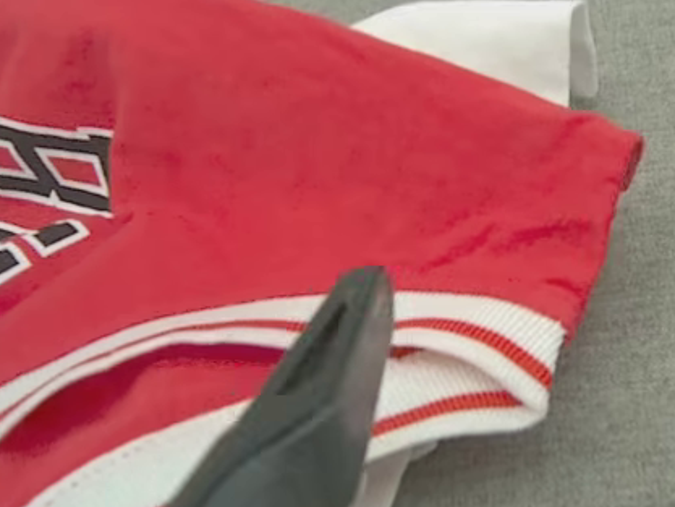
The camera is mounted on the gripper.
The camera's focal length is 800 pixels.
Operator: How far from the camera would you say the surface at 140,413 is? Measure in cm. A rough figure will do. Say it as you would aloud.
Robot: Fifteen centimetres
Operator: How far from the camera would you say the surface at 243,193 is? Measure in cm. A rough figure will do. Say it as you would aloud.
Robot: Nineteen centimetres
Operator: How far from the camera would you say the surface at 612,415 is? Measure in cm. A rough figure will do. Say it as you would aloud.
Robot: Fourteen centimetres
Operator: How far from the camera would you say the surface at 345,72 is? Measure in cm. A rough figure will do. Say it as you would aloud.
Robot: Eighteen centimetres
